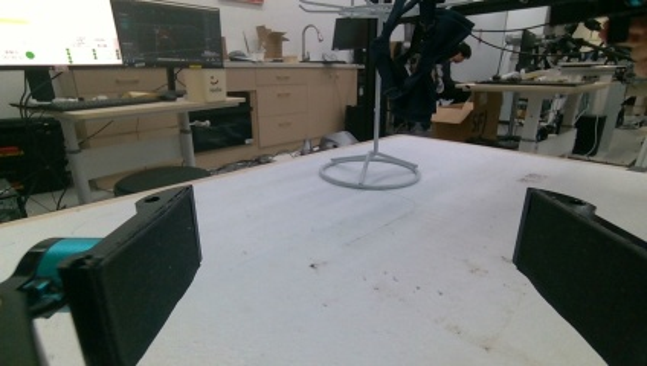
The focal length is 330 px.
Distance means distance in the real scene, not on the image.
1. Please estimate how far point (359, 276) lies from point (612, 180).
approximately 40.9 centimetres
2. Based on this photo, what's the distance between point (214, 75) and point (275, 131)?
approximately 150.1 centimetres
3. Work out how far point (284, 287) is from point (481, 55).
approximately 396.2 centimetres
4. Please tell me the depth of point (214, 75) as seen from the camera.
approximately 153.6 centimetres
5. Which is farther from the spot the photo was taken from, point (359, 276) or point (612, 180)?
point (612, 180)
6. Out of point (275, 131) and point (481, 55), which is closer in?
point (275, 131)
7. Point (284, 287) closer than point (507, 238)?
yes
